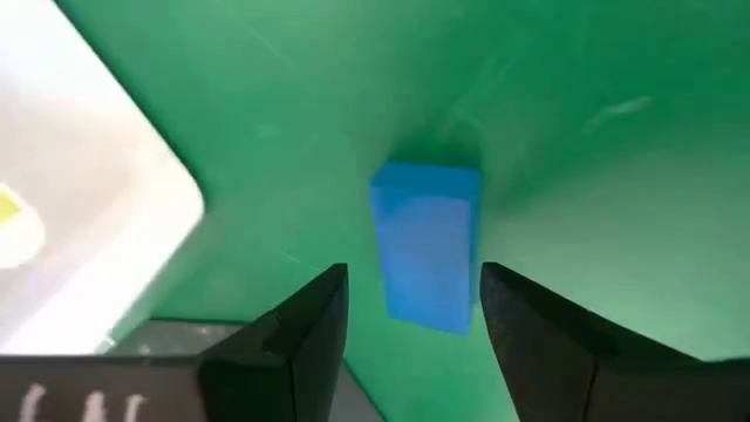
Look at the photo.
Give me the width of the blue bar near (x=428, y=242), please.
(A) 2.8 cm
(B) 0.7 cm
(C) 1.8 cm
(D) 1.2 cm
A
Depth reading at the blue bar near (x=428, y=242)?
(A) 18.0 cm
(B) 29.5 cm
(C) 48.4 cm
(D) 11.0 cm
D
